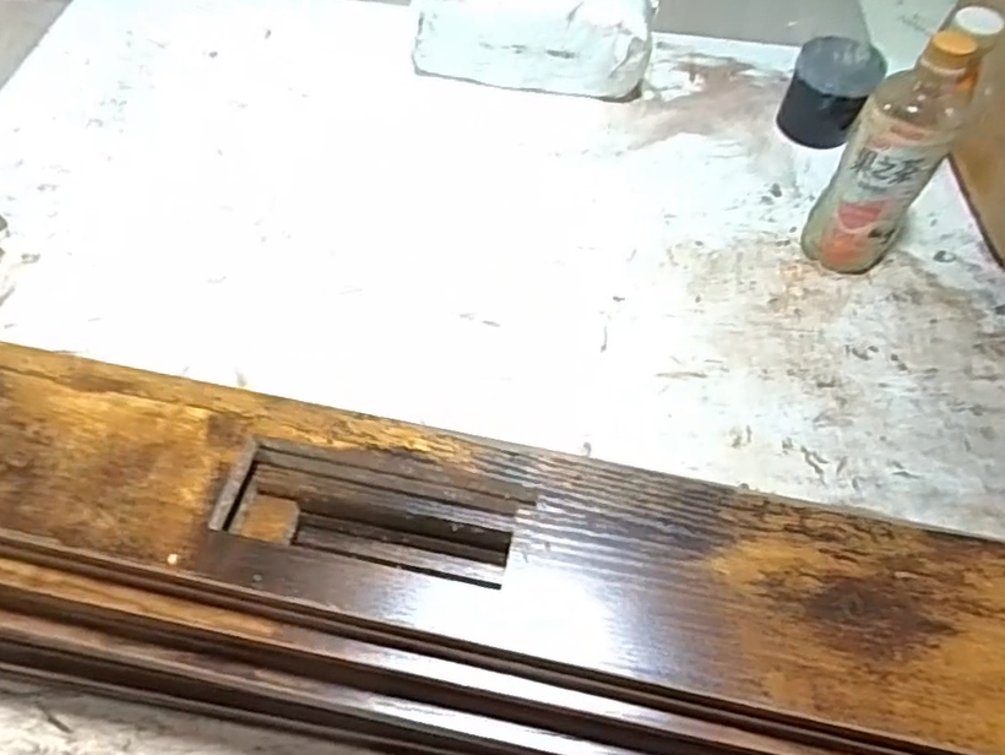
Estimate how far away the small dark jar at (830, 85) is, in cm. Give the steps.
Endpoints: (851, 38), (812, 148)
True size ≈ 12.0 cm
Apparent size = √((851 - 812)² + (148 - 38)²) = 117 px
Focal length ≈ 720 px
Distance from the camera = focal length · true size / apparent size = 720 · 12.0 / 117 = 73.8 cm
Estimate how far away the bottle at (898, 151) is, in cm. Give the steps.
Endpoints: (960, 32), (826, 269)
True size ≈ 22.2 cm
Apparent size = √((960 - 826)² + (269 - 32)²) = 272 px
Distance from the camera = focal length · true size / apparent size = 720 · 22.2 / 272 = 58.8 cm
